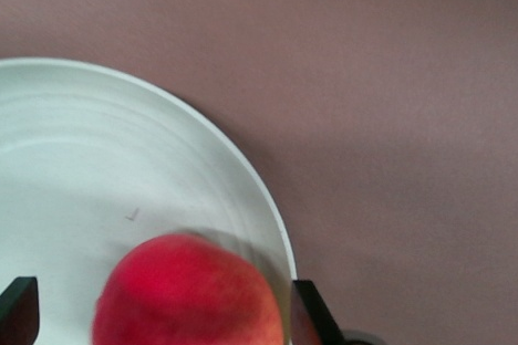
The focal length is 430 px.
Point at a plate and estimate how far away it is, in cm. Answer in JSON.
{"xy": [4, 187], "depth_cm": 20.7}
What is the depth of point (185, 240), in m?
0.19
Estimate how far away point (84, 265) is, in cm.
21.3
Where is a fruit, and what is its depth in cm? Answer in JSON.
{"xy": [187, 320], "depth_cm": 15.3}
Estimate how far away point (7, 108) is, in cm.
19.7
